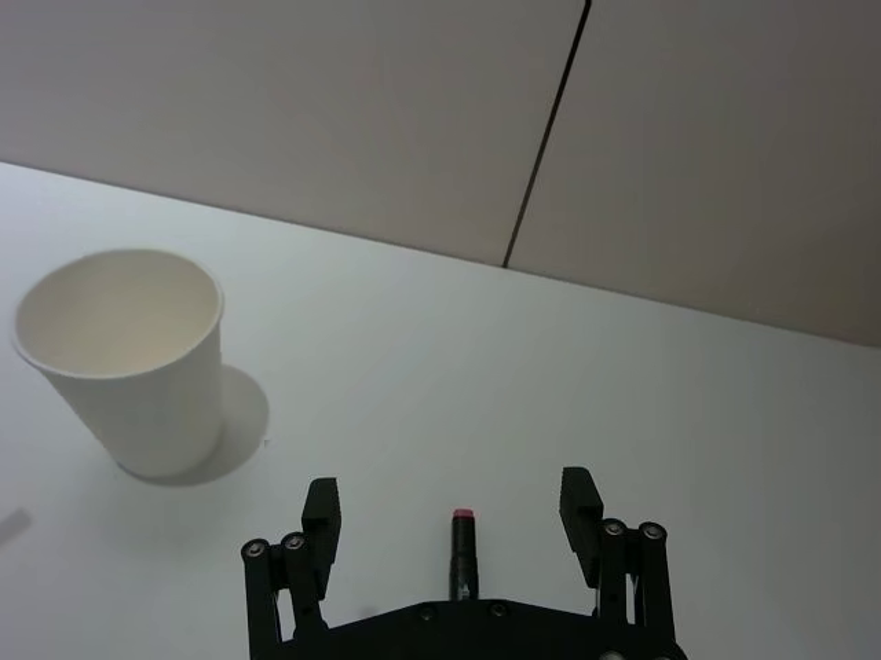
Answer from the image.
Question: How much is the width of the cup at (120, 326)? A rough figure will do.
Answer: Around 5 in.

